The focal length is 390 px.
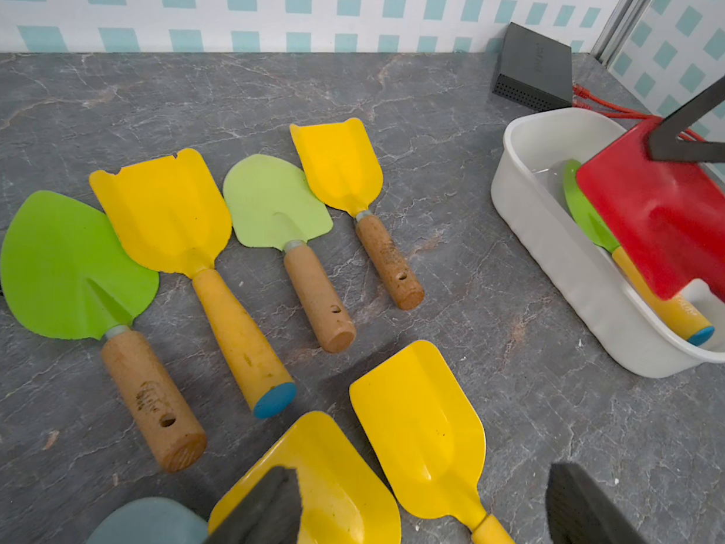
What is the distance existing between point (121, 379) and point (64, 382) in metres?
0.043

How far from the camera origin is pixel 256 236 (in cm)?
30.7

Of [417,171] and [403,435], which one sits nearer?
[403,435]

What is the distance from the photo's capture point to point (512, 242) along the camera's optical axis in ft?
1.155

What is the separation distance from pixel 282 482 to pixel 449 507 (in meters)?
0.171

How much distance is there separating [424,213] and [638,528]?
0.266 m

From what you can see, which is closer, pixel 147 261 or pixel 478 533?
pixel 478 533

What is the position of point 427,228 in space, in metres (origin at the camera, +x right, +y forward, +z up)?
(0.060, 0.346, 0.037)

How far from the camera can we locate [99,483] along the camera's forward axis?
222 mm

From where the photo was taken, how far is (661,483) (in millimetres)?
249

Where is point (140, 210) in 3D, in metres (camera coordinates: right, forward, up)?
(-0.151, 0.298, 0.040)

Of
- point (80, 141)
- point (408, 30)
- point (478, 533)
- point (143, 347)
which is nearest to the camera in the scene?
point (478, 533)

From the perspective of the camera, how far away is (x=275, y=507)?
0.088m

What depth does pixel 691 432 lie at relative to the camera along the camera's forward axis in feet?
0.892

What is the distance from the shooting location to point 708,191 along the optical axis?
0.211m

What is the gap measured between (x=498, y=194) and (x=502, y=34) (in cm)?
36.8

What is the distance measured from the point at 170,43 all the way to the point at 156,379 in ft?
1.237

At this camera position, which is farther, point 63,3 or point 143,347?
point 63,3

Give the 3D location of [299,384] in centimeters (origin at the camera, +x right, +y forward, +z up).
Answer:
(-3.7, 26.0, -6.6)

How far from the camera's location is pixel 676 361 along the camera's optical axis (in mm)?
257

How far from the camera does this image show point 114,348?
23.6 cm

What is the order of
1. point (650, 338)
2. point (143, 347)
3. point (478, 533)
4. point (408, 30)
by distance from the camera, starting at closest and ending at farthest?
point (478, 533), point (143, 347), point (650, 338), point (408, 30)

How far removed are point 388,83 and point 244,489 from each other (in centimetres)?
41.1
